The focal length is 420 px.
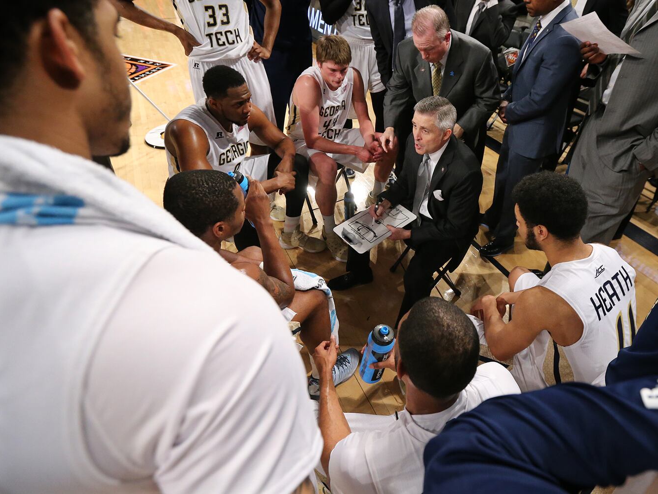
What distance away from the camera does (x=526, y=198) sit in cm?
213

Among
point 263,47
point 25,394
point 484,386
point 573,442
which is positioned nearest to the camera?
point 25,394

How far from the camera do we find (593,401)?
26.9 inches

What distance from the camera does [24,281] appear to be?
1.42ft

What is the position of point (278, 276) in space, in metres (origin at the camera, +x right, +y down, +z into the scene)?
(-0.26, 0.15, 2.15)

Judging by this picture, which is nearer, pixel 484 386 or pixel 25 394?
pixel 25 394

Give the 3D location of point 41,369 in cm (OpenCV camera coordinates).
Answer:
(-30, 13, 44)

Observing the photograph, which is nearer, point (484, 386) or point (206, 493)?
point (206, 493)

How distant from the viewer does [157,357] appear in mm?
441

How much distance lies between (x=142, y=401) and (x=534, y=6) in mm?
3570

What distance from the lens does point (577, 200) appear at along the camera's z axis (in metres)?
2.02

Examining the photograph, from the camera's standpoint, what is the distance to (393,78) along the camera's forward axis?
3.85 metres

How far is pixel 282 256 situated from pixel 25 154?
172cm

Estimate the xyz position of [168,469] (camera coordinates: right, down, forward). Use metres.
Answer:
(-0.18, 0.25, 0.48)

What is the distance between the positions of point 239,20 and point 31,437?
3.79 m

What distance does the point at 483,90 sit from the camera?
3430 mm

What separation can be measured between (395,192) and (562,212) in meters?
1.26

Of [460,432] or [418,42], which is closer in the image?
[460,432]

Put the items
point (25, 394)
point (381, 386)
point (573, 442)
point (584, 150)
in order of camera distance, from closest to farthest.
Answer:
point (25, 394), point (573, 442), point (381, 386), point (584, 150)

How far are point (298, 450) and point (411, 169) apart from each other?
8.75 ft

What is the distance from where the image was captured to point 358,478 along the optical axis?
1.46 m

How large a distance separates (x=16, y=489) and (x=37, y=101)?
47 cm

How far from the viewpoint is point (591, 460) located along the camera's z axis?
2.16ft
